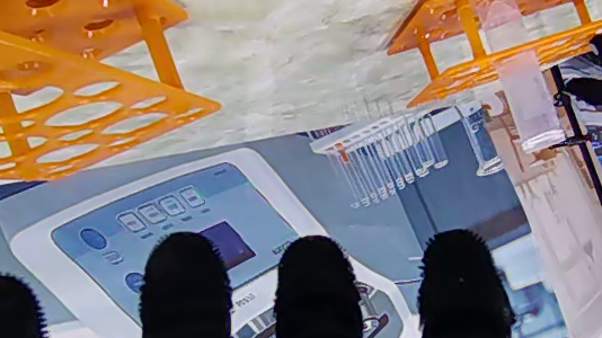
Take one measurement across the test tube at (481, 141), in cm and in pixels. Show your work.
Physical size ≈ 16.4 cm
Edge pixels: (470, 102), (491, 174)
Size in the image = sqrt((491 - 470)^2 + (174 - 102)^2) = 75 px
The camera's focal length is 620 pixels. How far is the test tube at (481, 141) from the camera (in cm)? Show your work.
Depth = focal length * physical size / size in the image = 620 * 16.4 / 75 = 135.6 cm
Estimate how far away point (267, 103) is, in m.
0.564
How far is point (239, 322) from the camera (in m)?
0.793
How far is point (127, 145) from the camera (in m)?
0.305
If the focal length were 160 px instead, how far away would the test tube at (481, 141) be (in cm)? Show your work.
Depth = focal length * physical size / size in the image = 160 * 16.4 / 75 = 35.0 cm
